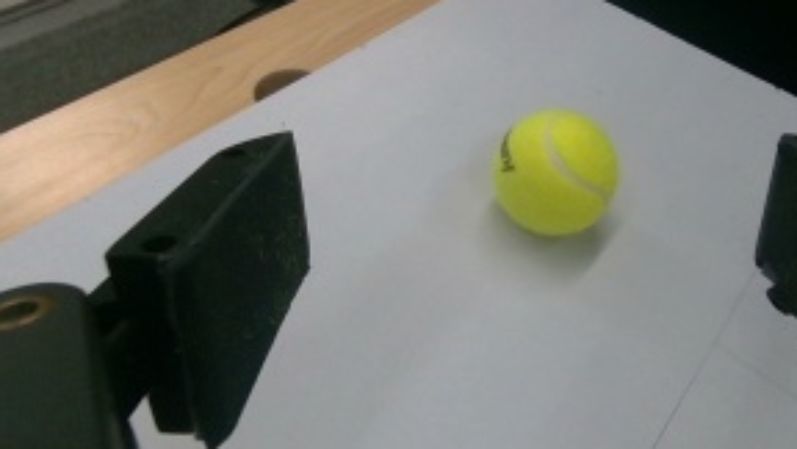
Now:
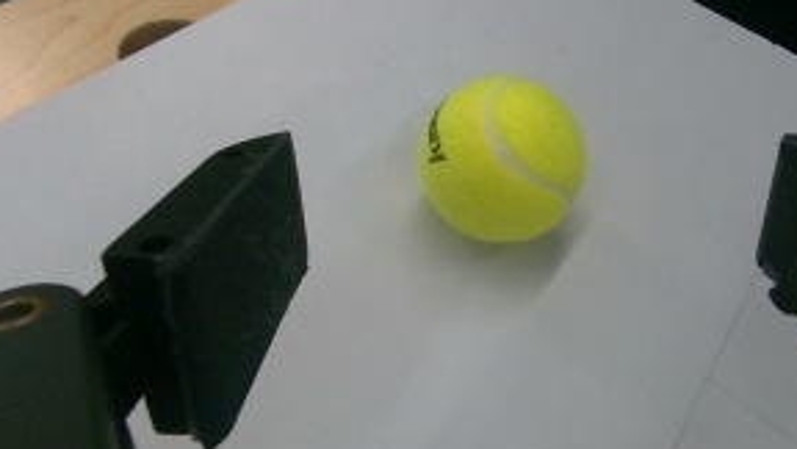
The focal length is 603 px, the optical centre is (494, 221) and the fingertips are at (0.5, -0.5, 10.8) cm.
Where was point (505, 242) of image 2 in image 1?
[556, 235]
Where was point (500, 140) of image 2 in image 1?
[554, 154]
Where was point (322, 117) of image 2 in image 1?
[413, 142]
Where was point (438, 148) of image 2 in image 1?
[509, 161]
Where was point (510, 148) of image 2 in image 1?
[562, 160]
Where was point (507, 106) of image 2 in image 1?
[560, 130]
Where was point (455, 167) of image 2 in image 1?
[521, 175]
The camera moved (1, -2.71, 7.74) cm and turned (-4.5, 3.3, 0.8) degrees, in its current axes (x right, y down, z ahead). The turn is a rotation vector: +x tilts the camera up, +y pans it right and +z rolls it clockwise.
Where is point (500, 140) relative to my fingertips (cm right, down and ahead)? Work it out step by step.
Match in image 1: (554, 154)
Lens distortion: small
Without the rotation = (554, 154) rotated by (4.5, -3.3, -0.8) degrees = (518, 105)
Shift in y = 105 - 140 = -35 px
Pixels from centre = 105 - 221 = -116 px
Depth = (focal length · move down - pixels from centre · move ahead) / shift = (603 · (-2.71) - (-116) · 7.74) / (-35) = (-1634.13 - (-897.84)) / (-35) = -736.29 / (-35) = 21.0 cm
Right of the camera = (x - centre x) · depth / focal length = (500 - 494) · 21.0 / 603 = 0.2 cm
Down from the camera = (y - centre y) · depth / focal length = (140 - 221) · 21.0 / 603 = -2.8 cm
From the fingertips = (right, down, depth) - fingertips = (0.2, -2.8, 21.0) - (0.5, -0.5, 10.8) = (-0.3, -2.3, 10.2) cm
Would closing now pinch that exact spot? no
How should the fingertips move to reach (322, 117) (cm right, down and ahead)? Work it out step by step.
Match in image 1: (413, 142)
Lens distortion: small
Without the rotation = (413, 142) rotated by (4.5, -3.3, -0.8) degrees = (375, 94)
Shift in x = 375 - 322 = 53 px
Pixels from centre = 375 - 494 = -119 px
Depth = (focal length · move right - pixels from centre · move ahead) / shift = (603 · 1 - (-119) · 7.74) / 53 = (603 - (-921.06)) / 53 = 1524.06 / 53 = 28.8 cm
Right of the camera = (x - centre x) · depth / focal length = (322 - 494) · 28.8 / 603 = -8.2 cm
Down from the camera = (y - centre y) · depth / focal length = (117 - 221) · 28.8 / 603 = -5.0 cm
From the fingertips = (right, down, depth) - fingertips = (-8.2, -5.0, 28.8) - (0.5, -0.5, 10.8) = (-8.7, -4.5, 18.0) cm
Would closing now pinch that exact spot? no
